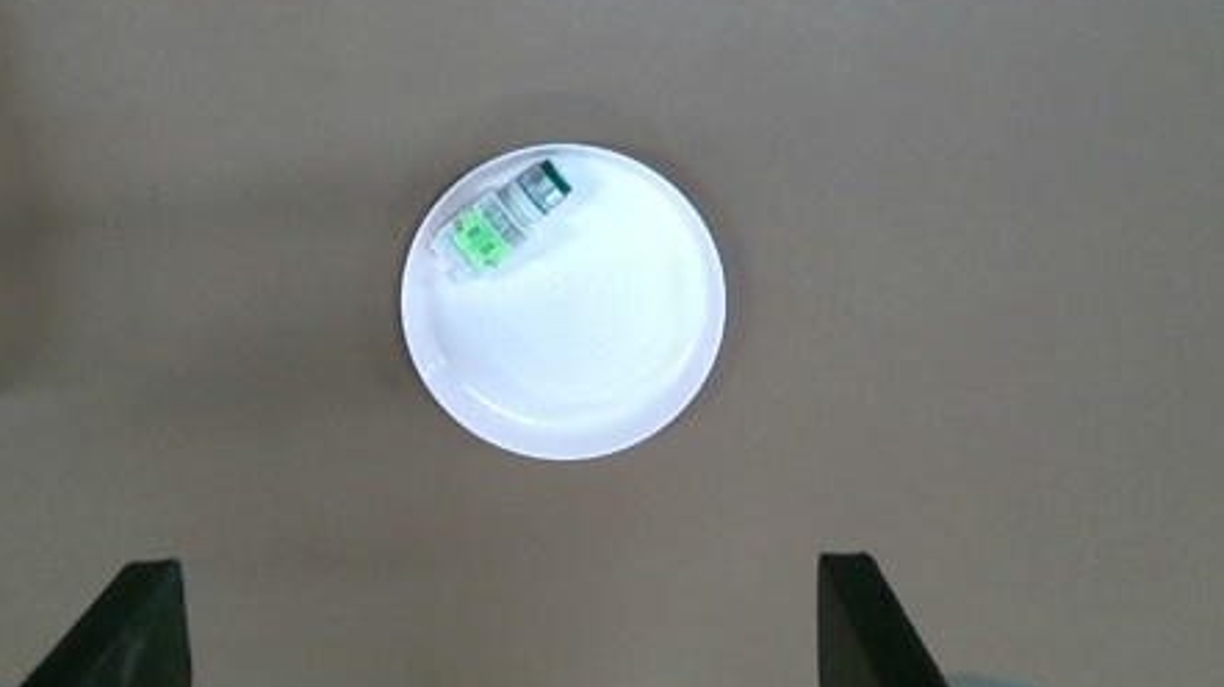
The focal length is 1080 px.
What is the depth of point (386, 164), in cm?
61.8
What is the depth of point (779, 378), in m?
0.63
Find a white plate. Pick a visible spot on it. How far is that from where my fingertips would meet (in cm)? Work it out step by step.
Where the fingertips would meet: at (503, 577), depth ≈ 16.4 cm
White plate: at (596, 380), depth ≈ 63.1 cm
Ahead = object depth − fingertip depth = 63.1 − 16.4 = 46.7 cm
Right of the fingertips ≈ 2.4 cm
Down from the fingertips ≈ 5.4 cm
Straight-line distance = √(ahead² + right² + down²) = √(46.7² + 2.4² + 5.4²) = 47.1 cm
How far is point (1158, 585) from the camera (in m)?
0.65
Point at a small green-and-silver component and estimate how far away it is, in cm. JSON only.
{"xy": [505, 220], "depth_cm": 59.4}
